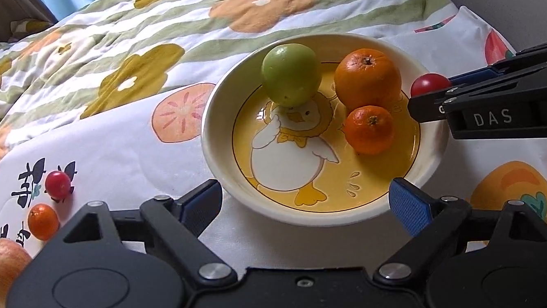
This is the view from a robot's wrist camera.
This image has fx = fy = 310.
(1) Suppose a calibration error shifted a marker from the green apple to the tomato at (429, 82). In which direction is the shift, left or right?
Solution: right
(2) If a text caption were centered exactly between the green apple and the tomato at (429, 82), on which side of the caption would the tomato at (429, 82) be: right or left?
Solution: right
